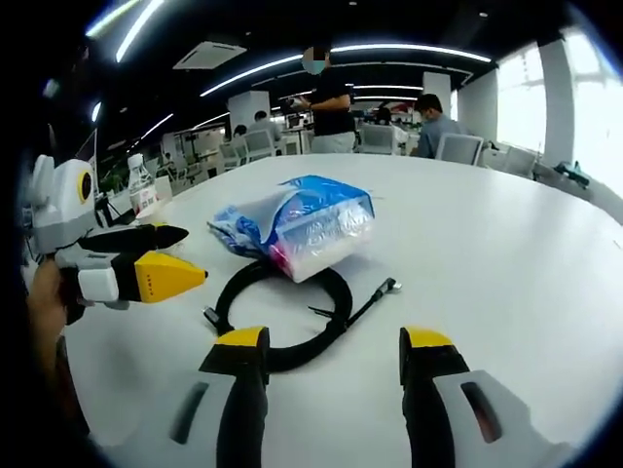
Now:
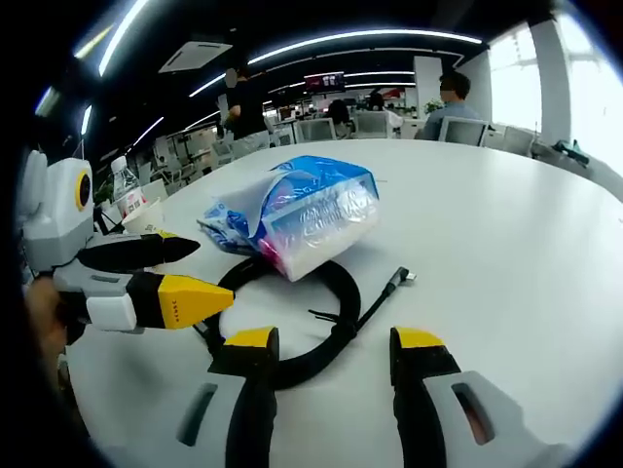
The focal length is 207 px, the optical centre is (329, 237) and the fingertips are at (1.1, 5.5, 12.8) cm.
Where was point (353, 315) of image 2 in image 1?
[345, 314]
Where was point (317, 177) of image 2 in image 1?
[323, 197]
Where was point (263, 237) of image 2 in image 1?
[274, 243]
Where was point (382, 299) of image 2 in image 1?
[370, 303]
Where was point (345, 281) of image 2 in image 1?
[339, 285]
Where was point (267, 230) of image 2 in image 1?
[279, 238]
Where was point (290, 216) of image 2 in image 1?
[299, 228]
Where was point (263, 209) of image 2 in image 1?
[276, 220]
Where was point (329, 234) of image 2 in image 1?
[329, 245]
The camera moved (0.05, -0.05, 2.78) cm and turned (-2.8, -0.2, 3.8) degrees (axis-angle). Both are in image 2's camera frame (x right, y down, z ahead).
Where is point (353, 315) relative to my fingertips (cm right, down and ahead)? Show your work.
Same point in image 1: (345, 314)
Lens distortion: small
With the camera's turn undone = (345, 314) rotated by (2.8, 0.2, -3.8) degrees = (350, 301)
Disparity in y = 301 - 315 = -14 px
Pixels from centre = 301 - 237 = 64 px
Depth = (focal length × move down - pixels from centre × move ahead) / disparity = (207 × (-0.05) - 64 × 2.78) / (-14) = (-10.35 - 177.92) / (-14) = -188.27 / (-14) = 13.4 cm
Right of the camera ≈ 1.6 cm
Down from the camera ≈ 5.4 cm
Offset = (right, down, depth) - fingertips = (1.6, 5.4, 13.4) - (1.1, 5.5, 12.8) = (0.5, -0.1, 0.6) cm
Between the fingers? maybe
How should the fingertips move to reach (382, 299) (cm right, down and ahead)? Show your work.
Same point in image 1: (370, 303)
Lens distortion: small
With the camera's turn undone = (370, 303) rotated by (2.8, 0.2, -3.8) degrees = (374, 289)
Disparity in y = 289 - 299 = -10 px
Pixels from centre = 289 - 237 = 52 px
Depth = (focal length × move down - pixels from centre × move ahead) / disparity = (207 × (-0.05) - 52 × 2.78) / (-10) = (-10.35 - 144.56) / (-10) = -154.91 / (-10) = 15.5 cm
Right of the camera ≈ 4.2 cm
Down from the camera ≈ 4.9 cm
Offset = (right, down, depth) - fingertips = (4.2, 4.9, 15.5) - (1.1, 5.5, 12.8) = (3.1, -0.6, 2.7) cm
Between the fingers? no
